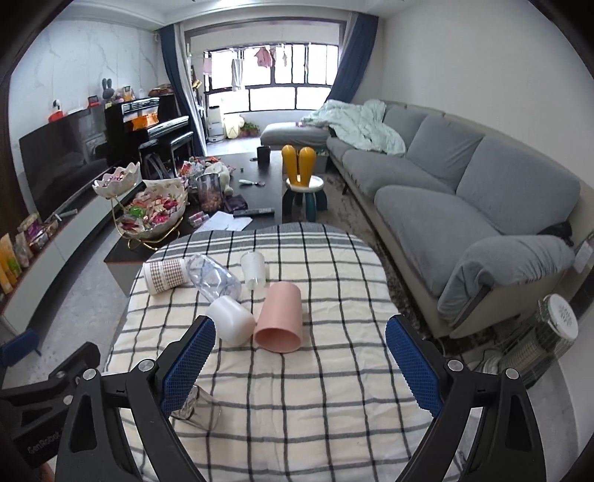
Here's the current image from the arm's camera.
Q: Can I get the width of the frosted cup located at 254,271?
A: Approximately 4.5 cm.
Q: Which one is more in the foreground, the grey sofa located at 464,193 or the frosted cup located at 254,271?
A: The frosted cup is nearer.
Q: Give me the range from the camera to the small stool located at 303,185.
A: The camera is 143.5 cm from the small stool located at 303,185.
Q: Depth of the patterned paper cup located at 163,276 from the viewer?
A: Somewhere near 40.5 cm.
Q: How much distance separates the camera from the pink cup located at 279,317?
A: About 32.7 cm.
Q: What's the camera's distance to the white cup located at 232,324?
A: Roughly 32.9 cm.
